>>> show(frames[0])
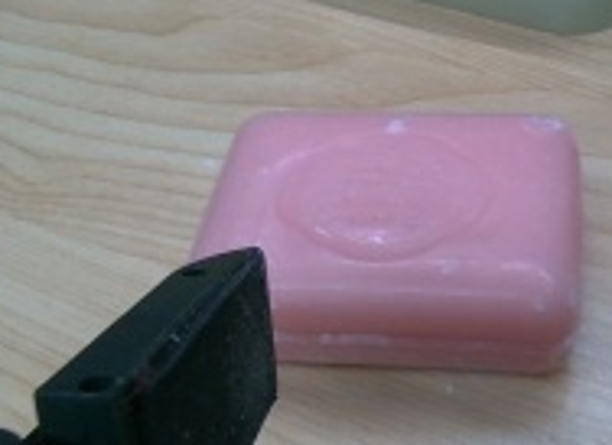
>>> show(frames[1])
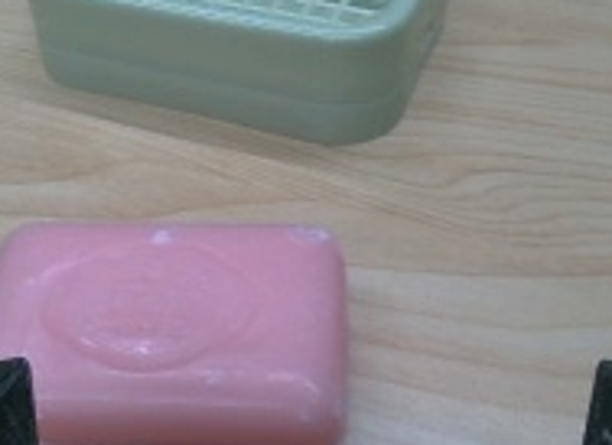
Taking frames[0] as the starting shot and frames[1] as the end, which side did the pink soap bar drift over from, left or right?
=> Right.
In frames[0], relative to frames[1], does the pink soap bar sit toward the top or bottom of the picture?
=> Top.
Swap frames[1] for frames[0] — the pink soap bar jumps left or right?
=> Right.
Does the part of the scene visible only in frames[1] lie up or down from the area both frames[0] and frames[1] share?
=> Up.
